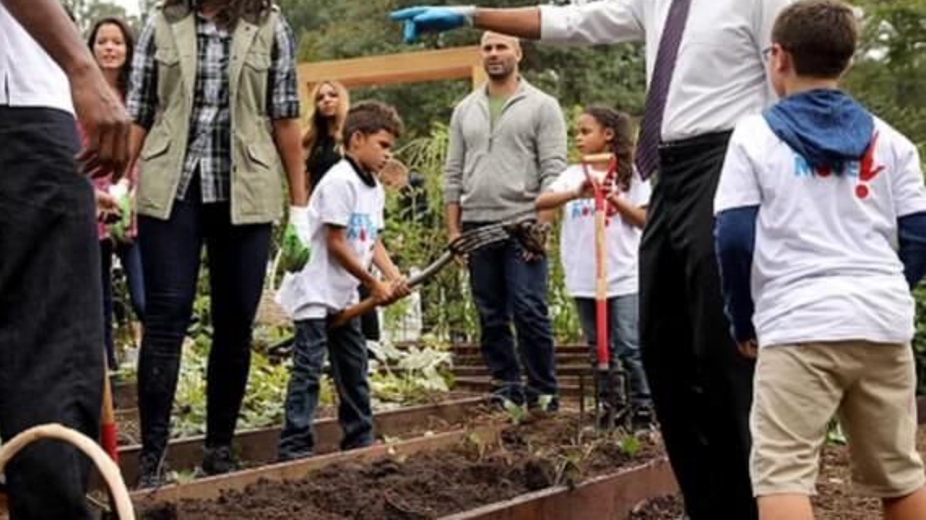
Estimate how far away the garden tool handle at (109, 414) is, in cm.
299.4
